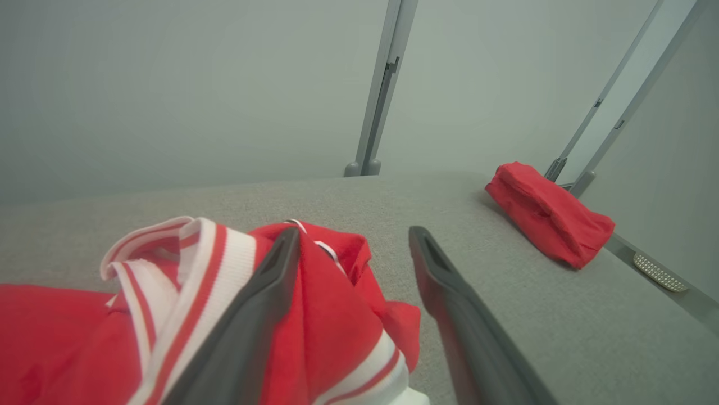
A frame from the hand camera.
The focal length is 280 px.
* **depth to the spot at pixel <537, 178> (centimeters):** 38.4
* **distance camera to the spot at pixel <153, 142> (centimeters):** 50.2
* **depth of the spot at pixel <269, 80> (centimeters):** 52.5
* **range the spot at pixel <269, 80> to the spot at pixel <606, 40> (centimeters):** 105.2
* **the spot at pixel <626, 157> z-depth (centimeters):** 94.4
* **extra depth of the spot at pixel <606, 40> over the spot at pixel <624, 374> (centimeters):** 60.3
